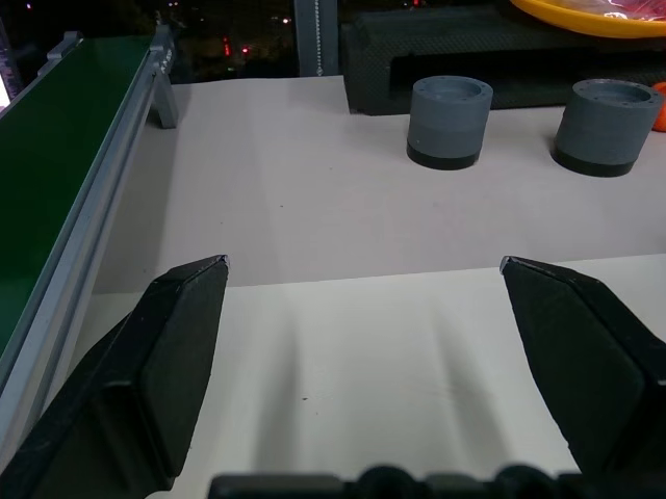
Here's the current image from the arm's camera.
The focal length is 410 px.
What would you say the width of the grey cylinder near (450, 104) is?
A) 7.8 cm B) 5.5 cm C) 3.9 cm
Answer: B
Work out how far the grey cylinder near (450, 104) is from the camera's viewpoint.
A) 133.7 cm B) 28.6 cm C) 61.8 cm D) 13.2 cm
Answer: B
